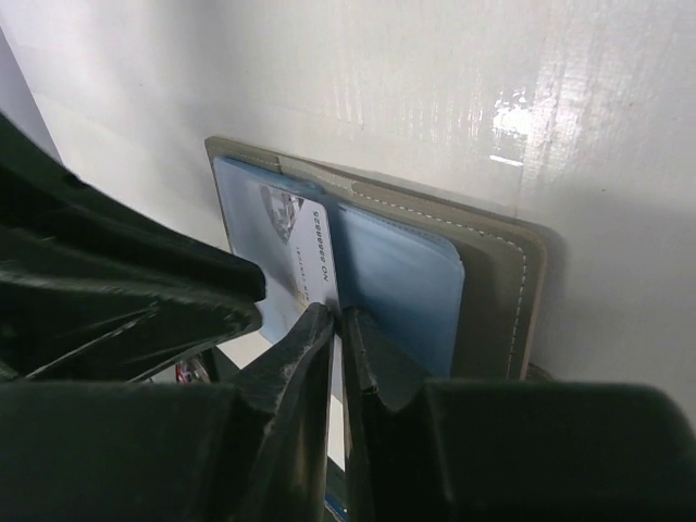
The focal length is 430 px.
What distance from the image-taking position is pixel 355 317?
0.124 m

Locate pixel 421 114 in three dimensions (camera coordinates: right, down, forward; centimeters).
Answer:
(1.9, -3.6, 10.6)

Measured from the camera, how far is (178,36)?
179mm

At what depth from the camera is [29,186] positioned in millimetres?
146

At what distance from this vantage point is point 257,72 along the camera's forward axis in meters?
0.150

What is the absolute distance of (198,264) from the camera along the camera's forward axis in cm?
16.7

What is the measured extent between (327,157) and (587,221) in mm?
82

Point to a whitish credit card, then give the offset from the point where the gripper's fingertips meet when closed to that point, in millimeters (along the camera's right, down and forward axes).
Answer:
[296,245], offset (-16, -23, 9)

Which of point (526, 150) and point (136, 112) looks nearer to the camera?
point (526, 150)

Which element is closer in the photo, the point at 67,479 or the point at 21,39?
the point at 67,479

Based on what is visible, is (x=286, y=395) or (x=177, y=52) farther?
(x=177, y=52)

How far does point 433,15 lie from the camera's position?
9.2 centimetres

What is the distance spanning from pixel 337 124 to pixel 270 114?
0.120 ft

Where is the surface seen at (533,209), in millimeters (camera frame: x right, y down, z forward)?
(42, -11, 95)

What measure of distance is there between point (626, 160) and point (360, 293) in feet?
0.287

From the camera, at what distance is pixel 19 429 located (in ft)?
0.101

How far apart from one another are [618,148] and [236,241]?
0.164 m

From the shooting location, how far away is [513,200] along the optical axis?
0.098 m
